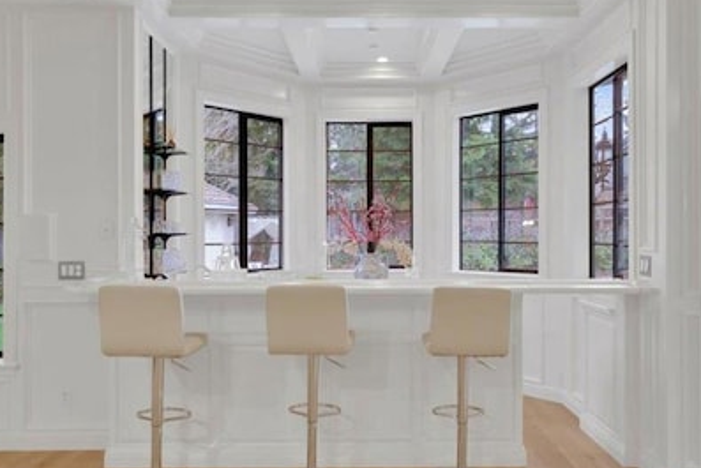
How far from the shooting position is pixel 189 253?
503 cm

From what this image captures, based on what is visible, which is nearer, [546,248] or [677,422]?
[677,422]

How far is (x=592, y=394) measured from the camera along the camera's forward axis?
4.10 m

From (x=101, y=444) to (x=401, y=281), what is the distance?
2.24 meters

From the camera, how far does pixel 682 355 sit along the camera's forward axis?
3198 millimetres

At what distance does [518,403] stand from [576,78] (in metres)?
2.65

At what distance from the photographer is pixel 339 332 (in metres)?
3.01

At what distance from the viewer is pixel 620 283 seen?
11.3 feet

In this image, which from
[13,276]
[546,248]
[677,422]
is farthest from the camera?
[546,248]

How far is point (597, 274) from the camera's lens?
14.8 ft

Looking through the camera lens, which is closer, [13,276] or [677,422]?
[677,422]

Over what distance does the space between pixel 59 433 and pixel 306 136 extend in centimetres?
340

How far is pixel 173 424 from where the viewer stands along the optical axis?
3.54 metres

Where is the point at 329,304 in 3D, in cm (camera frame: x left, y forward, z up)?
(11, 299, -36)

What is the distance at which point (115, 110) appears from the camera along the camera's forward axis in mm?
3881

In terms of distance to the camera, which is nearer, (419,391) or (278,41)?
(419,391)

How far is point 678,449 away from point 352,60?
418 cm

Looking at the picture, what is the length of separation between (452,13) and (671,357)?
2623 millimetres

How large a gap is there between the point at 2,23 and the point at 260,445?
3204 mm

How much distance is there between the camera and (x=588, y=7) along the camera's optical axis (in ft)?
12.9

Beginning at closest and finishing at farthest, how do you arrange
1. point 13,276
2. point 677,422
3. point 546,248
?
point 677,422 → point 13,276 → point 546,248

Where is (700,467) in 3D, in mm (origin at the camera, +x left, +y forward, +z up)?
(-1939, 3152, -1292)

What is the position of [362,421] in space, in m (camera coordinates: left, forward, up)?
(-0.08, 3.50, -1.13)
